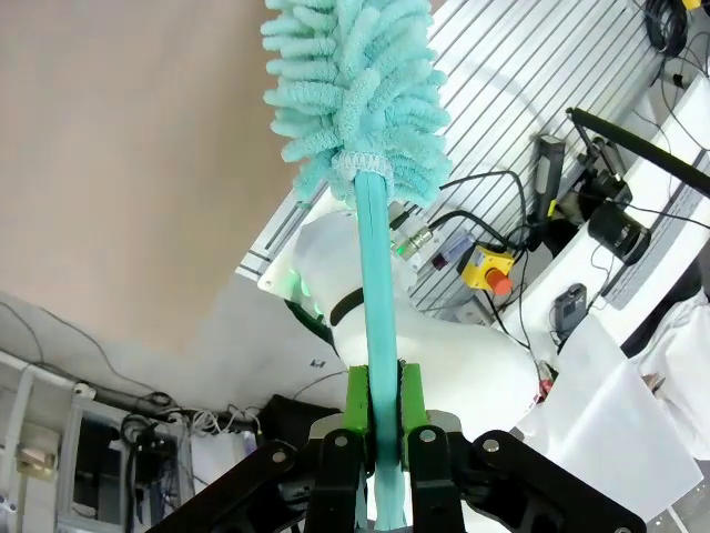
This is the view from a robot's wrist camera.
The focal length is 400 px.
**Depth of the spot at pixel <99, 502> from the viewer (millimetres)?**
1302

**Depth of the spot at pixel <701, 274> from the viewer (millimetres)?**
1058

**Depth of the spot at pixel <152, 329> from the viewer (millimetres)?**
468

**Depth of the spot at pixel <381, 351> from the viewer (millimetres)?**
127

